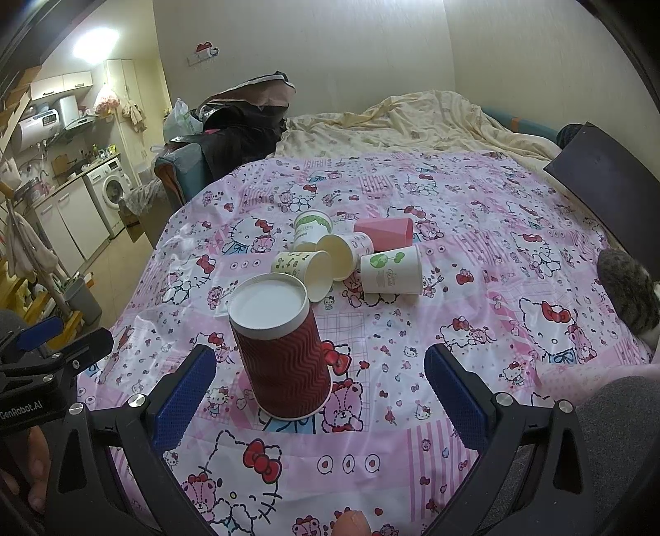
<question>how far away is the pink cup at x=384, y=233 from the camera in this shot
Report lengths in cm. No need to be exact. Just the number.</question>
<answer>40</answer>
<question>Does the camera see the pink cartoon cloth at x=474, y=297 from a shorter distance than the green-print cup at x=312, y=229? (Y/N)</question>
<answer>Y</answer>
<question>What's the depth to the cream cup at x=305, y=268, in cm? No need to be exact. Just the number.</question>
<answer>32</answer>
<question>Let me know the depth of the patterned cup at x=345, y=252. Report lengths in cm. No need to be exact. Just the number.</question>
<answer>35</answer>
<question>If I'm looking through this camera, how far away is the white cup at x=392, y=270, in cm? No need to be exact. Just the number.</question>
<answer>32</answer>
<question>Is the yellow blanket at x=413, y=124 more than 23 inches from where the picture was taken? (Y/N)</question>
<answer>Y</answer>
